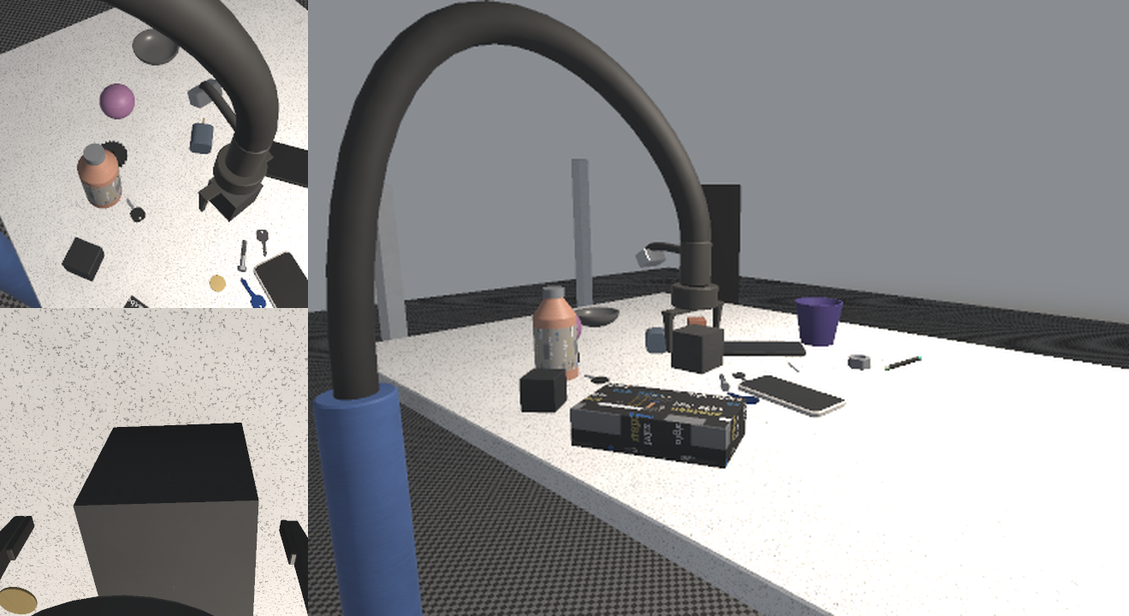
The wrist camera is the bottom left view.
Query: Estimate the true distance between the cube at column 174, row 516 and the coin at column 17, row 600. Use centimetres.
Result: 17.0 cm.
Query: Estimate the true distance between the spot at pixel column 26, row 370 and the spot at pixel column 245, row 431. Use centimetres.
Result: 10.1 cm.
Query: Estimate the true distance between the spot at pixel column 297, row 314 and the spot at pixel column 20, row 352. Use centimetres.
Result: 11.6 cm.
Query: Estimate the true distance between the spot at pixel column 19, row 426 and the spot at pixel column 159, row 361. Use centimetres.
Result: 7.5 cm.
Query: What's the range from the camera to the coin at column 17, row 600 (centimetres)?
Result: 24.3 cm.
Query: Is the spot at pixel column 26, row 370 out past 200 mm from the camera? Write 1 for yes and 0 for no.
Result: 0
